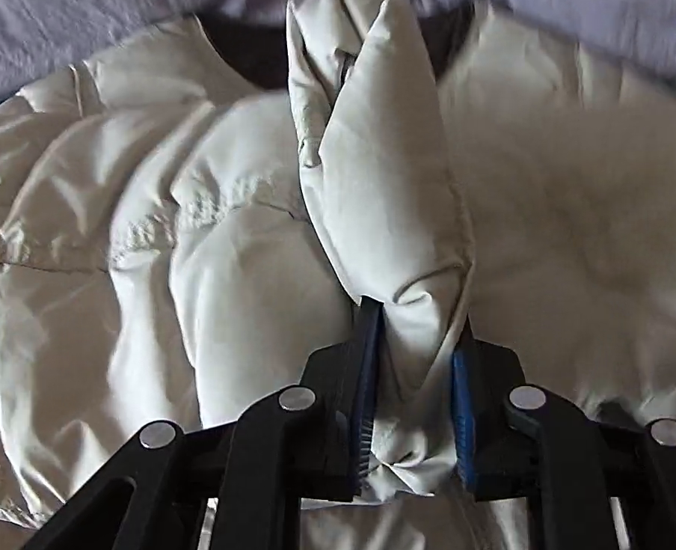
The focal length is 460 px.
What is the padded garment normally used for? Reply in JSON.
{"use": "keeping the wearer warm"}
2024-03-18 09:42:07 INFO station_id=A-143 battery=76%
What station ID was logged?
A-143
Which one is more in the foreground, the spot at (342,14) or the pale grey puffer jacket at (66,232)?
The spot at (342,14) is the nearer one.
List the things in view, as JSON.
["padded jacket", "black gripper with blue pads", "greyish-purple fabric"]
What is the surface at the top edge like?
It is a soft-looking, greyish-purple fabric surface.
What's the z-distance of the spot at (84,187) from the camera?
Somewhere near 18.9 cm.
